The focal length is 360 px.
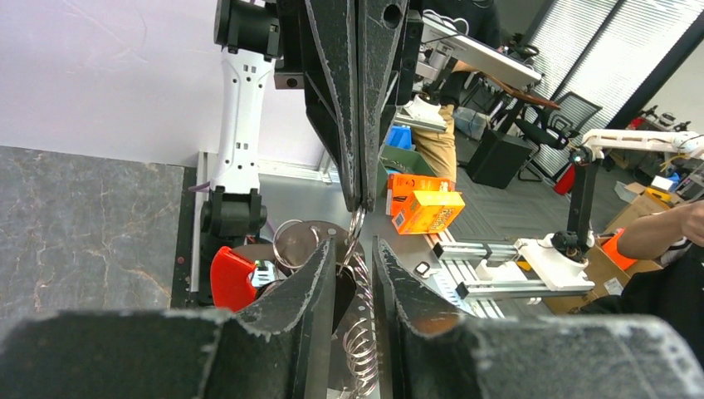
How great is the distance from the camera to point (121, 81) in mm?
656

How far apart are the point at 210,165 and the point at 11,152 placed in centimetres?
32.4

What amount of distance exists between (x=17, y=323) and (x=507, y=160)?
3.273 metres

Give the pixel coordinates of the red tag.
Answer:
(231,278)

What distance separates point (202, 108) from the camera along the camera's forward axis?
734mm

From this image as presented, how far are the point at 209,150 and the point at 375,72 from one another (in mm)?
735

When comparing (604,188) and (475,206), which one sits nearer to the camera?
(475,206)

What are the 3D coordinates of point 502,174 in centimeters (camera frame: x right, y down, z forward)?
(131.4, -23.1, 324.7)

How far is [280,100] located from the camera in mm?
770

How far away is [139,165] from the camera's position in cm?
70.4

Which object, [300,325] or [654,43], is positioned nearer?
[300,325]

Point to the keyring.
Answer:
(363, 349)

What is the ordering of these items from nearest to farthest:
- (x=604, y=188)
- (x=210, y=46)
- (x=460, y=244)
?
(x=210, y=46), (x=460, y=244), (x=604, y=188)

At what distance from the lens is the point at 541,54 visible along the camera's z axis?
4.225m

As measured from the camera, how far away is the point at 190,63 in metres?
0.674

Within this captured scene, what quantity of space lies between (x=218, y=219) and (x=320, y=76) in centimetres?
37.3

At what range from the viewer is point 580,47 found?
384.5cm

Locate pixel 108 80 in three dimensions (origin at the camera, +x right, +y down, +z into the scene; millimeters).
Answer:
(-456, -220, 649)

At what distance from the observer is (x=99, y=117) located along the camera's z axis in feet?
2.238
